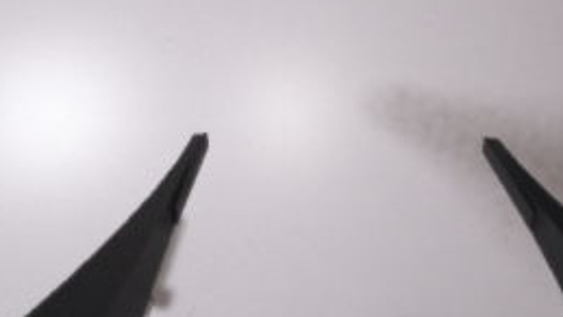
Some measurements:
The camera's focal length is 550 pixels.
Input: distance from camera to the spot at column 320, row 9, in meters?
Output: about 0.233 meters
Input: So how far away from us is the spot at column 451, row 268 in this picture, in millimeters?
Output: about 245 millimeters
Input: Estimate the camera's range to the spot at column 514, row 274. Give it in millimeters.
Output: about 243 millimeters
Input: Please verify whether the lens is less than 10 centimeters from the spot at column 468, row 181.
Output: no
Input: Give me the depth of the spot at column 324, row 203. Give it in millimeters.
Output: about 245 millimeters
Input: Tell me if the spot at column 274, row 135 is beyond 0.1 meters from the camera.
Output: yes
